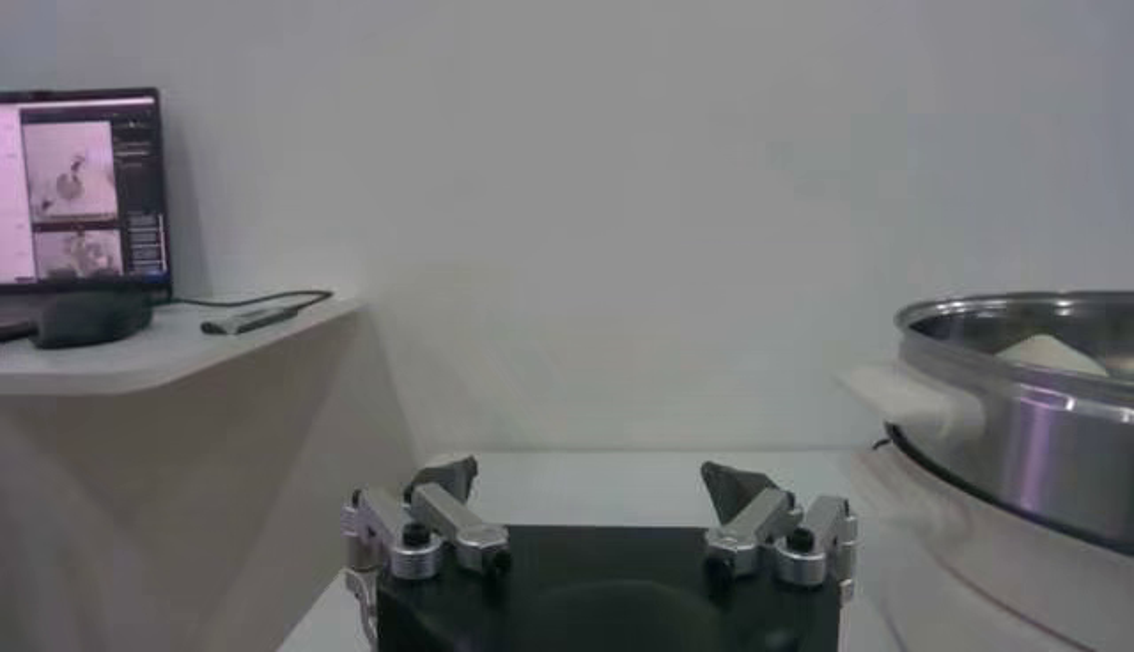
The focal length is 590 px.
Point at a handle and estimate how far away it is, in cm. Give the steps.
Position in the image: (934, 410)
Endpoints: (845, 372), (981, 434)
Size in pixels = sqrt((981 - 845)^2 + (434 - 372)^2) = 149 px
Physical size ≈ 7.9 cm
Depth = focal length * physical size / size in pixels = 590 * 7.9 / 149 = 31.3 cm
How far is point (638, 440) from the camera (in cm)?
70.6
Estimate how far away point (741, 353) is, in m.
0.682
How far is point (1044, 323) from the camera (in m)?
0.423
